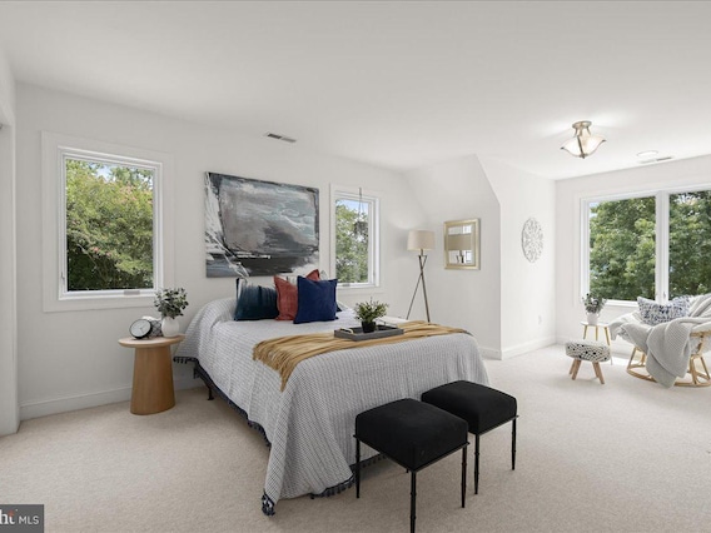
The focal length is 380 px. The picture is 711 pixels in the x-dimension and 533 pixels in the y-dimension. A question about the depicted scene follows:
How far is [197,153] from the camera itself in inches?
147

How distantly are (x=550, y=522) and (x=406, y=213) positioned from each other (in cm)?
427

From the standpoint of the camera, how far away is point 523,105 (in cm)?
322

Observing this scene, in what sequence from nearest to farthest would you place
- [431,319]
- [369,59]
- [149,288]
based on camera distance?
[369,59] → [149,288] → [431,319]

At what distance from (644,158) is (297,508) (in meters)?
5.27

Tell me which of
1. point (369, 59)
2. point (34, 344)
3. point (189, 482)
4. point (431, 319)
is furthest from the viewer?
point (431, 319)

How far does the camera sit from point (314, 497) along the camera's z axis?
78.7 inches

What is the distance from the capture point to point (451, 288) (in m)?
5.48

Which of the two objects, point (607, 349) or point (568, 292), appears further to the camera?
point (568, 292)

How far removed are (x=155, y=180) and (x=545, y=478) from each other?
150 inches

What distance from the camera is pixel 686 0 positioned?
193cm

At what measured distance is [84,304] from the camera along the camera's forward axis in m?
3.19

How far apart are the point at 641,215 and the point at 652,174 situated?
0.55 metres

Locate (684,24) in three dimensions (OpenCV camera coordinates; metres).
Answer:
(1.82, -1.34, 2.11)

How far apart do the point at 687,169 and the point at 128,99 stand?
616 cm

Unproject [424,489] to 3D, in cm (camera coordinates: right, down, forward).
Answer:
(38, 121, 208)

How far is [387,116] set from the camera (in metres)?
3.53

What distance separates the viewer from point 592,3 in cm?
196

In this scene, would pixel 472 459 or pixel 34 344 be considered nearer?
pixel 472 459

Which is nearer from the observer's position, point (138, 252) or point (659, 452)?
point (659, 452)

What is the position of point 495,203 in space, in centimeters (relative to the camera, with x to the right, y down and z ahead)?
(179, -81, 492)

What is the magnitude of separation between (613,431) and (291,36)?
351 centimetres

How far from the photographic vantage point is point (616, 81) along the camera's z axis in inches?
109
